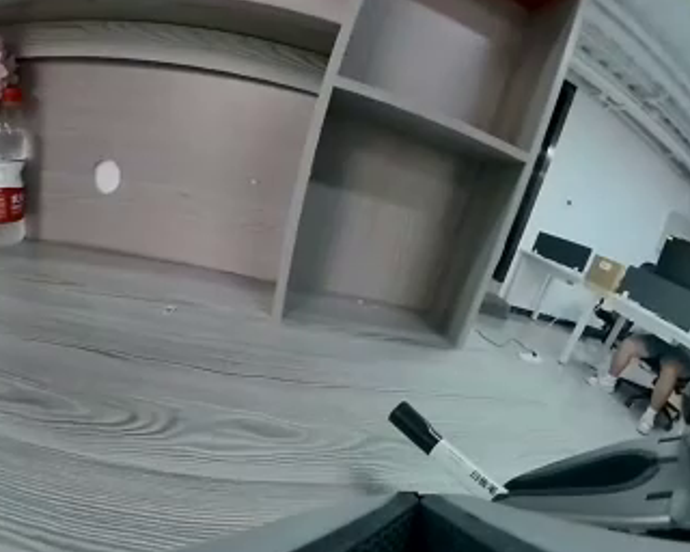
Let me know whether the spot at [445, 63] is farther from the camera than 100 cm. no
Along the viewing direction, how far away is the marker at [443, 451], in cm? 17.5 cm
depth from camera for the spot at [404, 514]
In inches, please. 3.2 in
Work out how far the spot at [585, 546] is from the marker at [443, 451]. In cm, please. 14.3 cm
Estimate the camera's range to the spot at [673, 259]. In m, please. 1.596 m
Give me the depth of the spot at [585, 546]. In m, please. 0.042 m
